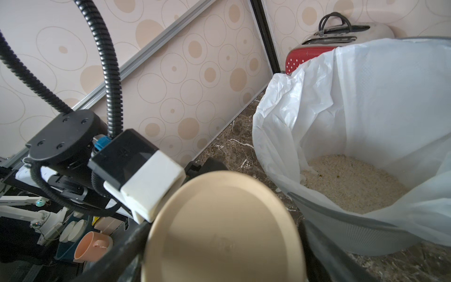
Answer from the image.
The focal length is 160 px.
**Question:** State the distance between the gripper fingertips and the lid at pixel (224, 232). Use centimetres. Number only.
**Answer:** 1.7

